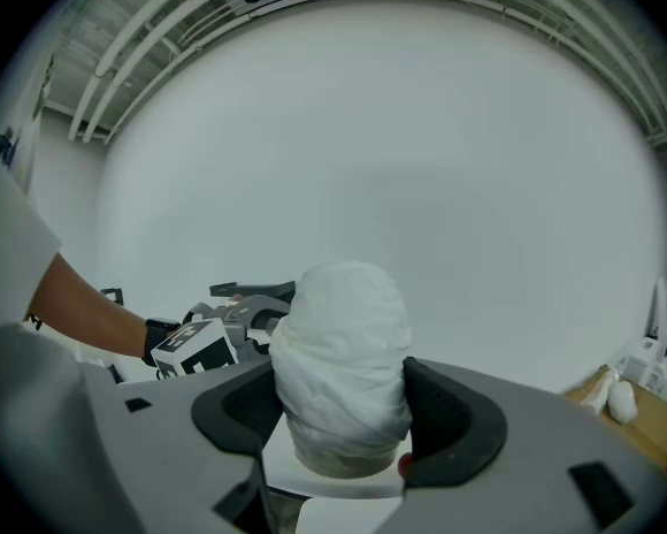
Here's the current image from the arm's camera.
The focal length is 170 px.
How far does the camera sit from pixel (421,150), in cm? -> 32.2
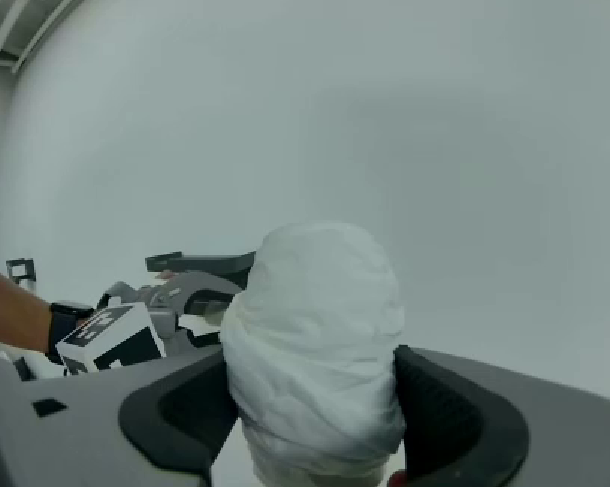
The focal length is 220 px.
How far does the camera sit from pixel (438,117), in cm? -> 28.7
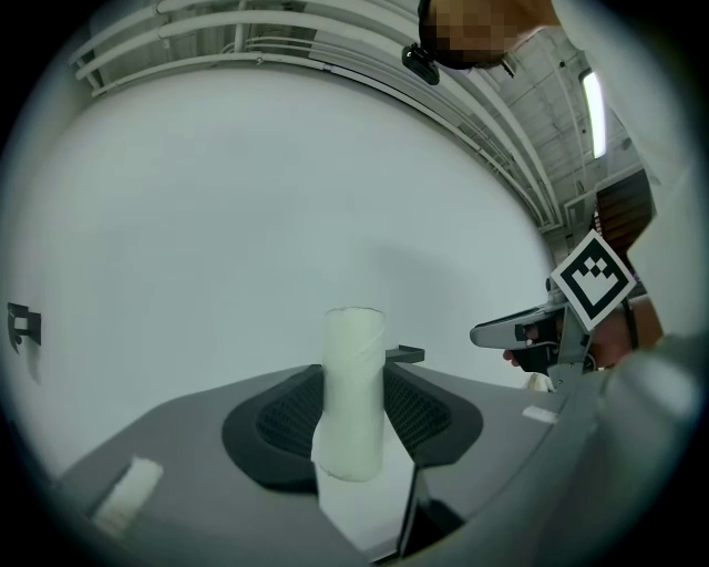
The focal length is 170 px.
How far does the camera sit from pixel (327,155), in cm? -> 43.2
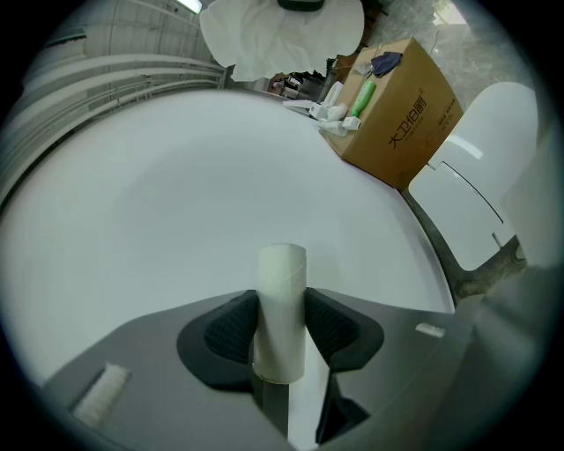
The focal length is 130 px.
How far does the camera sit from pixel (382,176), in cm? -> 71.6
